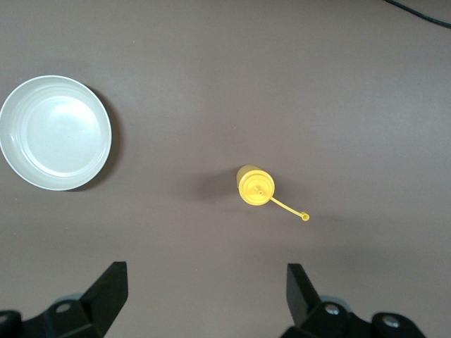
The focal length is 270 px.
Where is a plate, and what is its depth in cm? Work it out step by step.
Pixel: (55, 127)
Endpoints: (55, 75), (55, 189)
Size in pixels = 189 - 75 = 114 px
Actual size: about 19.8 cm
Depth = focal length * actual size / size in pixels = 270 * 19.8 / 114 = 46.9 cm
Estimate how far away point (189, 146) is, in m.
0.49
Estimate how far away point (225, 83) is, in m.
0.48
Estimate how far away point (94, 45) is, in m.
0.48
